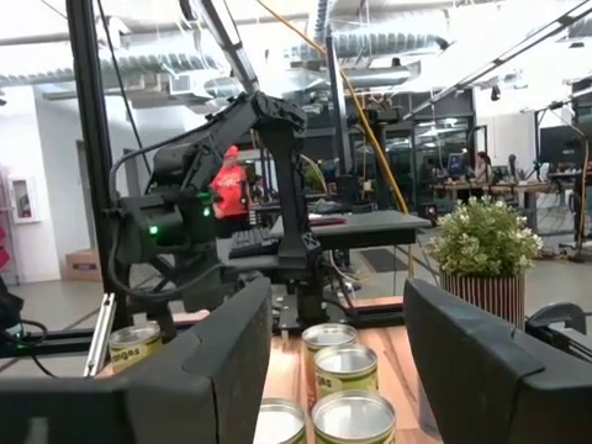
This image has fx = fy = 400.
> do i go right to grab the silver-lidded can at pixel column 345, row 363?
yes
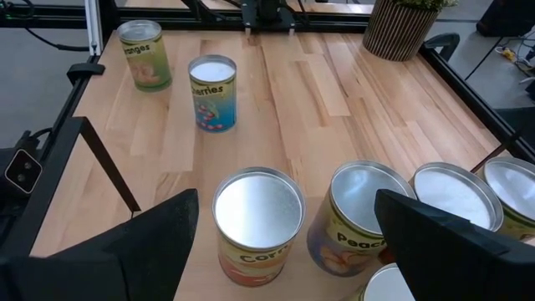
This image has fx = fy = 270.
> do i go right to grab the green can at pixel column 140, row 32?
no
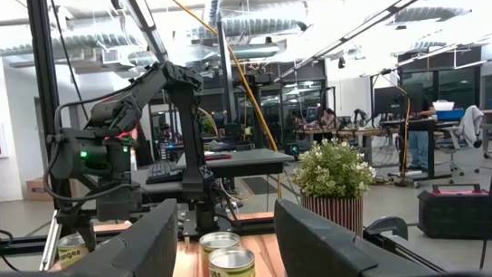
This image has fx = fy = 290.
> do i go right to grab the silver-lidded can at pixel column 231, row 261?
yes
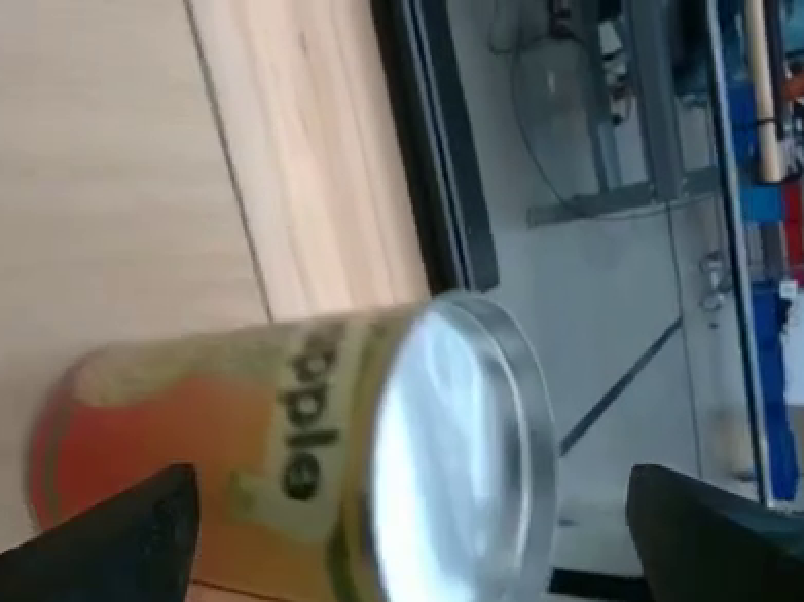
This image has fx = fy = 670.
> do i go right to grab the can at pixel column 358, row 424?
no
